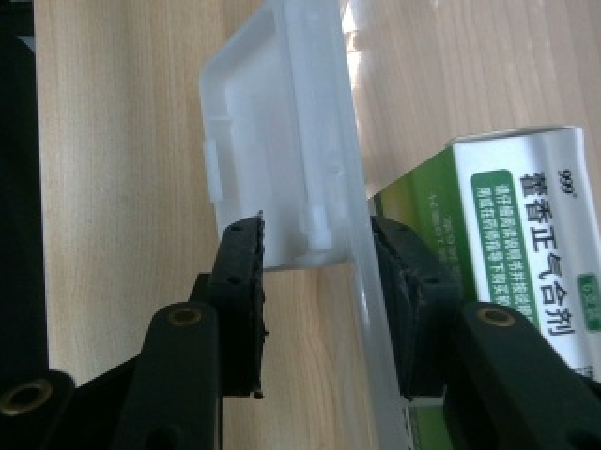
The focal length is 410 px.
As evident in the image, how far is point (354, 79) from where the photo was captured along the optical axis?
189mm

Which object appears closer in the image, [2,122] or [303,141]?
[303,141]

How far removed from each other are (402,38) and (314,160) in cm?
13.9

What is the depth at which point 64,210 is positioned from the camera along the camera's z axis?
17.3 cm

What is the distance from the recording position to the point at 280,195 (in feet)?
0.303

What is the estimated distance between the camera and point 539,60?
0.643 feet

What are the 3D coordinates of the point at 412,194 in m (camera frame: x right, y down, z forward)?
(0.029, -0.008, 0.107)

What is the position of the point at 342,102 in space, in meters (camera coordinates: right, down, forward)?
(0.009, -0.025, 0.085)

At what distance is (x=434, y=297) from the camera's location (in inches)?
2.76

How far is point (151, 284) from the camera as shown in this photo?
17.2 centimetres

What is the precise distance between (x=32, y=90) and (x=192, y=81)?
0.145 m

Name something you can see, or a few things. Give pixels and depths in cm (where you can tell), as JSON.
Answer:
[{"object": "white latch", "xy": [280, 141]}, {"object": "green-and-white carton", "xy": [539, 244], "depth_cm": 8.6}]

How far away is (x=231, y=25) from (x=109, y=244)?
0.377 feet

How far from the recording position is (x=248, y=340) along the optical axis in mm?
76

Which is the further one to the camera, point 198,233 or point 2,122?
point 2,122

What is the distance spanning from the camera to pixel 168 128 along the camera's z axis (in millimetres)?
180

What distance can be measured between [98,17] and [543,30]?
0.209 metres

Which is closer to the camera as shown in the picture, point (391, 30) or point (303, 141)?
point (303, 141)
